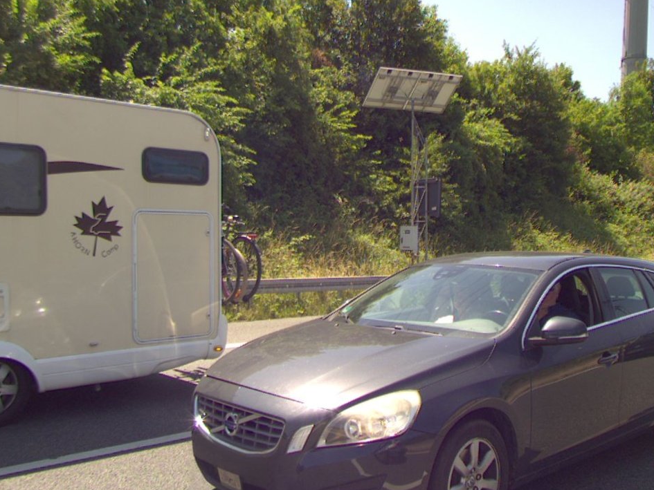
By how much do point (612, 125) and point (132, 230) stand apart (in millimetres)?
44945

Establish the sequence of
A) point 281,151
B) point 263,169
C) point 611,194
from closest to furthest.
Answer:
point 263,169 < point 281,151 < point 611,194

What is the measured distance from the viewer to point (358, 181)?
80.2 feet

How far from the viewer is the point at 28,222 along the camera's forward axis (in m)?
5.77

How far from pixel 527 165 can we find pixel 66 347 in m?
30.8

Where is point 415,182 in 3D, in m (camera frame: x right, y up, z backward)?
(2.74, 1.86, -21.13)

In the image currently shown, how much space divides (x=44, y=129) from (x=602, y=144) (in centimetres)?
4357

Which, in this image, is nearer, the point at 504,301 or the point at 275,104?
the point at 504,301

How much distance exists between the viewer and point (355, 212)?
23370 millimetres

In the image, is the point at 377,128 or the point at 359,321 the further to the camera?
the point at 377,128

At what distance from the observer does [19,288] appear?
5.70m

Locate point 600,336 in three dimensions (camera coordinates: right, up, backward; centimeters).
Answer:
(176, -57, -441)

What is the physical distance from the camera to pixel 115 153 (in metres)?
6.25

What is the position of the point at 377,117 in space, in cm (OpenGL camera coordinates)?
(205, 491, -2758)

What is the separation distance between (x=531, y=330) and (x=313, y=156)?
1913 cm

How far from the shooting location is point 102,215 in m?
6.14

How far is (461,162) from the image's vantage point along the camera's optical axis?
2679 centimetres

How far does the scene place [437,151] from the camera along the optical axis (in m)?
24.9

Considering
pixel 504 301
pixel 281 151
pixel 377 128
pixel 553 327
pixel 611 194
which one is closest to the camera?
pixel 553 327

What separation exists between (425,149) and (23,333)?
19959 mm

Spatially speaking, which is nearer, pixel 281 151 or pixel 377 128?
pixel 281 151

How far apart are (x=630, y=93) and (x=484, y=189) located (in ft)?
84.2

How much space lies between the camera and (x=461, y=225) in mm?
26557
